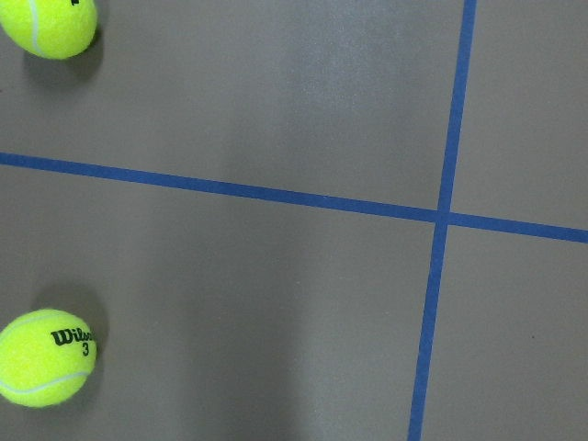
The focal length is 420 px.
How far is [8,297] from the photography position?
1.164 ft

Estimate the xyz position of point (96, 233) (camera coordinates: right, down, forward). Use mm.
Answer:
(-165, 12, 355)

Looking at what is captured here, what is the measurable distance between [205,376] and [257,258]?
0.105 m

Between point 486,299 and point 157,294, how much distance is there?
0.268 m

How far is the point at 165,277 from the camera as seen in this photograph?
1.153 feet

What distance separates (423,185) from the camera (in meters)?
0.347

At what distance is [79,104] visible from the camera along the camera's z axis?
36.0 cm

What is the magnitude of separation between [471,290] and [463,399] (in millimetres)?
87

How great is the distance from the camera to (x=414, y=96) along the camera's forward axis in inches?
13.80

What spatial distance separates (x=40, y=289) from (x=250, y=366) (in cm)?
18.7

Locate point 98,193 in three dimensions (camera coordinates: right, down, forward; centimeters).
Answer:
(-16.4, -2.2, 35.6)

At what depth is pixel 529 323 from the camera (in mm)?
339

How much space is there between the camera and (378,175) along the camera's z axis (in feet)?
1.144

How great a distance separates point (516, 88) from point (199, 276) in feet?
0.994

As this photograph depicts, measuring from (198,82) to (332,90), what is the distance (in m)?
0.112

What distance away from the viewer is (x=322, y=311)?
1.134 feet

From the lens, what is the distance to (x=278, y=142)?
0.353m

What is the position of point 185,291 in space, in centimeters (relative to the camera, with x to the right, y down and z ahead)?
(-9.0, 6.0, 35.0)
